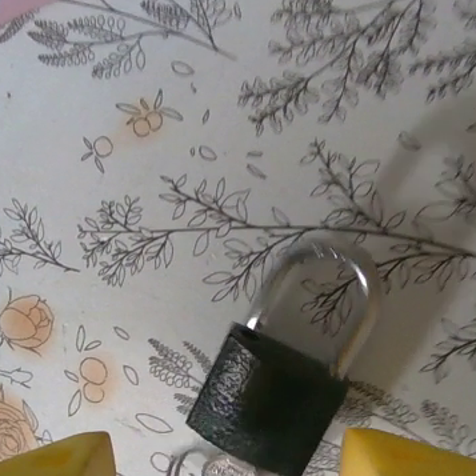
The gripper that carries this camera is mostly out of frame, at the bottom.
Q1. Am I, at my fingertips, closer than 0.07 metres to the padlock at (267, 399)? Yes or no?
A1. Yes.

